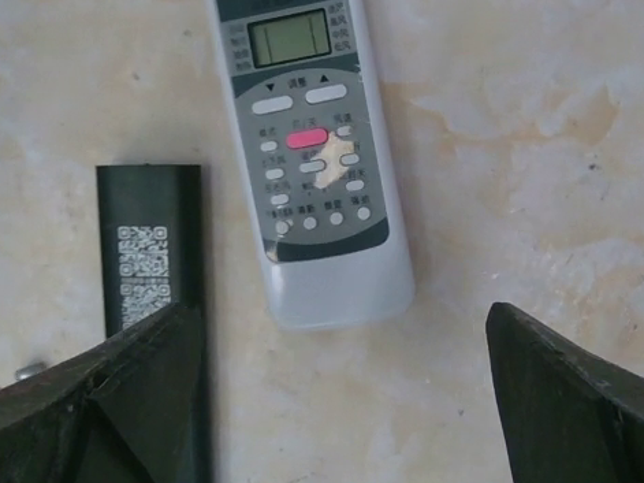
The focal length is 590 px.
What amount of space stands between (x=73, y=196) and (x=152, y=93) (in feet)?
0.170

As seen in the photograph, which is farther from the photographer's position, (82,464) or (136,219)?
(136,219)

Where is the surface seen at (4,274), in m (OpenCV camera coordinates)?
(-0.129, 0.013, 0.246)

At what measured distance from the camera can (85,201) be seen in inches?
9.35

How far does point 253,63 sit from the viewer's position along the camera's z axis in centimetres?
20.5

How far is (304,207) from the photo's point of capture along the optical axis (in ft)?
0.682

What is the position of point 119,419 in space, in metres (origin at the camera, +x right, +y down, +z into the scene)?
(-0.034, 0.030, 0.103)

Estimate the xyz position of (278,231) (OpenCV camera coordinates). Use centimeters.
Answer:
(-1.5, -0.3, 21.0)

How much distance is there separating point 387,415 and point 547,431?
0.132 m

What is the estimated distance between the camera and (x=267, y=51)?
8.03 inches

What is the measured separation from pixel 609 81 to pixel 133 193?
0.577 ft

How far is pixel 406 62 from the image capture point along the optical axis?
0.700 ft

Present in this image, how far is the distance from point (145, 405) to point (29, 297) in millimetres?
156

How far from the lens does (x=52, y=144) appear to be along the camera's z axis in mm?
236

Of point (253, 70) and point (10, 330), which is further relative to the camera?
point (10, 330)

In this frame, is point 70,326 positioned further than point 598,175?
Yes

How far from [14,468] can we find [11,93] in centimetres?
20.4

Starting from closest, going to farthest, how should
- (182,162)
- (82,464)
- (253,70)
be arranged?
(82,464) → (253,70) → (182,162)

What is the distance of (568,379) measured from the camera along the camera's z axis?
0.310ft

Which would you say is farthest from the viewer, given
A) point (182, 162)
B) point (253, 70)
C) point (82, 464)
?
point (182, 162)

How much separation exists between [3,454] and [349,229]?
14.7 cm

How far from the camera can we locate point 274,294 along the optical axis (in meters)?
0.215

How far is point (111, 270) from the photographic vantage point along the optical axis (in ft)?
0.734
